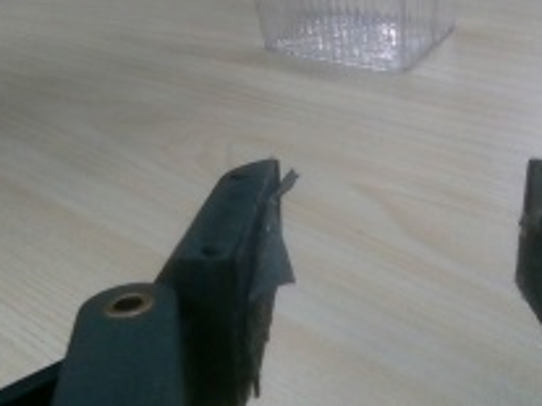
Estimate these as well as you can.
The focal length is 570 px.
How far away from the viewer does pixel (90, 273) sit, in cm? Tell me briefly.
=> Pixel (90, 273) sits 21.6 centimeters from the camera.
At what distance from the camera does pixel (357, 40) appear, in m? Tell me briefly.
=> Relative to the camera, pixel (357, 40) sits at a depth of 0.306 meters.
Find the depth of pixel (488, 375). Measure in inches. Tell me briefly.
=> From the viewpoint of this photo, pixel (488, 375) is 6.2 inches away.
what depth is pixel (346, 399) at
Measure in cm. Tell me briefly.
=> In this image, the depth of pixel (346, 399) is roughly 15.9 centimeters.
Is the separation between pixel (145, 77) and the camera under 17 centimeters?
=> No.
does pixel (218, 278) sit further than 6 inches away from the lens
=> No.
